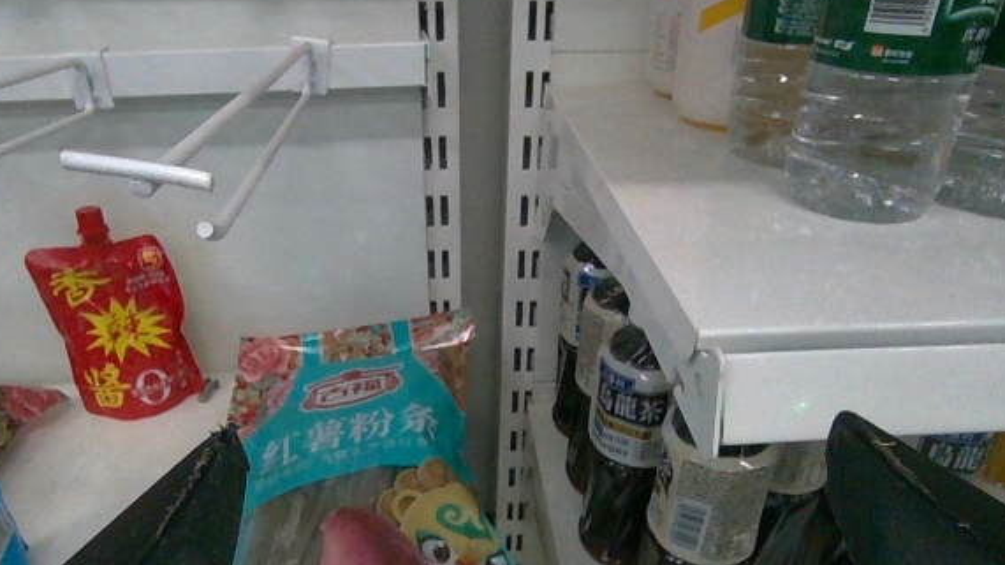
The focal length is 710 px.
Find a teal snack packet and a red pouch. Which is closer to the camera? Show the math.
Teal snack packet: at (384, 530), depth ≈ 40.4 cm
Red pouch: at (117, 321), depth ≈ 53.5 cm
Compare the depths: 40.4 < 53.5
Closer to the camera: teal snack packet
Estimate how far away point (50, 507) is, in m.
0.491
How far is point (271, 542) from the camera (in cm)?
41.5
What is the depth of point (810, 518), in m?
0.443
